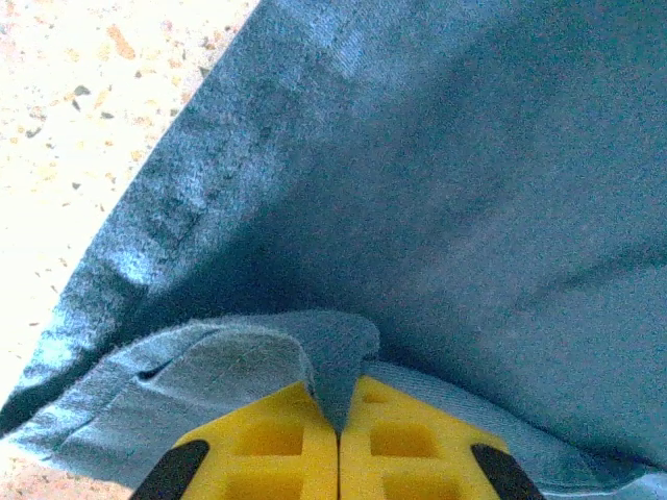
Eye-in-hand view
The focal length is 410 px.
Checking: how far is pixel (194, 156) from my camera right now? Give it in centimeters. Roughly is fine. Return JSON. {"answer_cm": 11}
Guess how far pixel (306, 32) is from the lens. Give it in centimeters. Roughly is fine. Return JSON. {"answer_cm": 10}
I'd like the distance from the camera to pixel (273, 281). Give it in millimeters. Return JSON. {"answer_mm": 128}
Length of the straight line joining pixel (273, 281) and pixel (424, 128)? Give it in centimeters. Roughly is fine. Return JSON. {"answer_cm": 7}
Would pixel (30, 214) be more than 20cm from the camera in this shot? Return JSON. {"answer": false}
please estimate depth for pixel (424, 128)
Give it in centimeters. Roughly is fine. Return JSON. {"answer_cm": 12}
